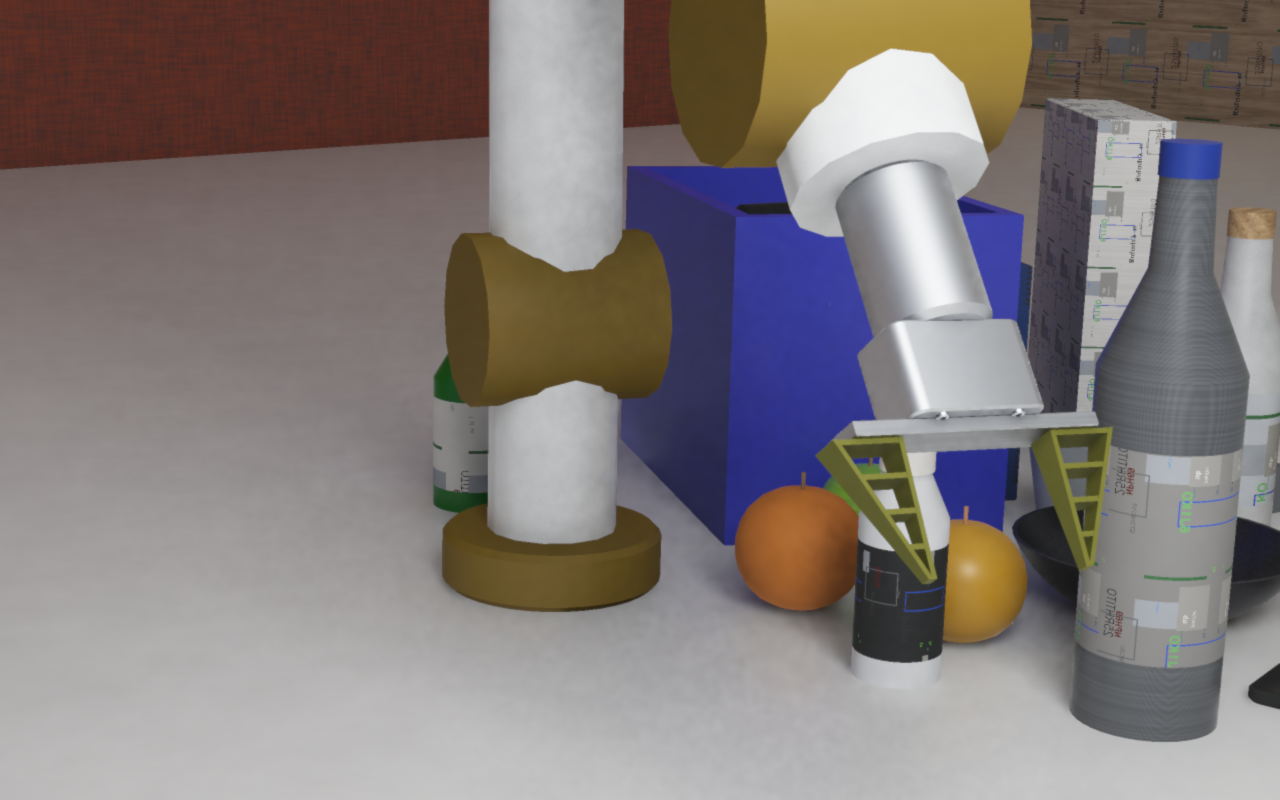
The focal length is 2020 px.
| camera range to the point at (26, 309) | 6.9 feet. |
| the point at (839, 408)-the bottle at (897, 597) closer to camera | The bottle at (897, 597). |
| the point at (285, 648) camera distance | 3.7 feet. |
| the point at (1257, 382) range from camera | 4.3 feet. |
